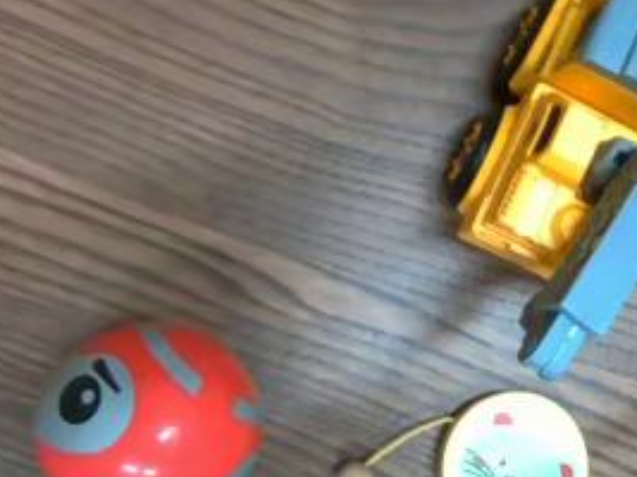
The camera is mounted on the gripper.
(1) distance from camera to pixel (628, 158) (cm)?
Solution: ~20.2 centimetres.
(2) For my depth test, please say which of the red ball located at (149, 423) and the small wooden rattle drum located at (502, 473) is the farther object.
Solution: The small wooden rattle drum.
(3) What depth would a depth sensor at the camera report for the yellow toy truck located at (597, 139) (cm)?
Solution: ~21.0 centimetres.
(4) How far from the camera would you say pixel (452, 22) is (cm)?
Solution: ~27.1 centimetres.
(5) Estimate how far from the lens pixel (34, 251) is. In cm, please.
Solution: ~26.3 centimetres.
(6) What is the distance between the camera and pixel (631, 380) (cm)?
Solution: ~26.0 centimetres.
